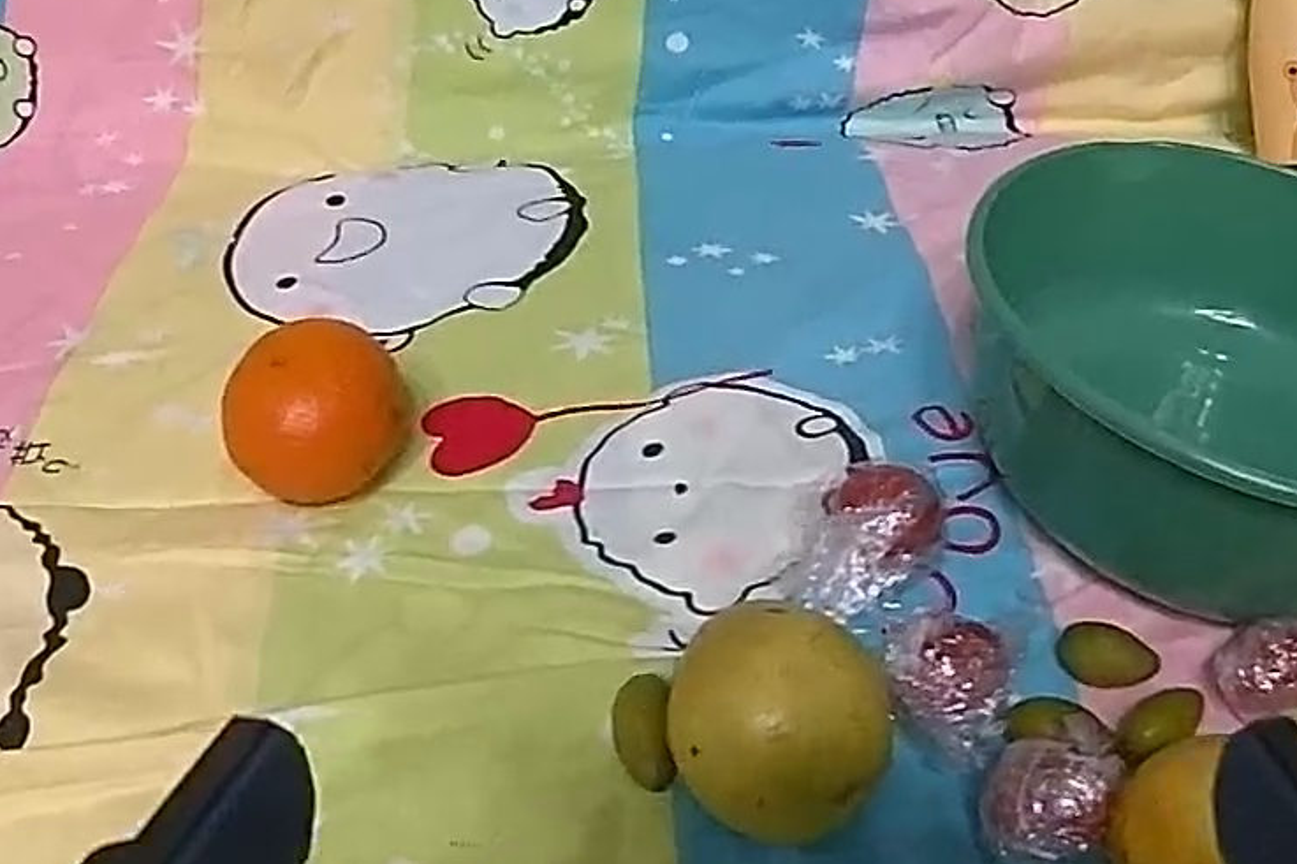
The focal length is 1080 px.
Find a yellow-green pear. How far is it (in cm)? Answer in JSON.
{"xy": [780, 722], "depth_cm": 24.1}
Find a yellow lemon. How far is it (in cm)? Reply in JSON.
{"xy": [1179, 840], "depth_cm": 22.3}
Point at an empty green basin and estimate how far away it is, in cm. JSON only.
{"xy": [1246, 363], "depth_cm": 42.1}
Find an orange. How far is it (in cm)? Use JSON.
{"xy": [310, 412], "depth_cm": 32.4}
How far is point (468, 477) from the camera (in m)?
0.358
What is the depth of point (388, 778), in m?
0.263
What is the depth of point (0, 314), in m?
0.399
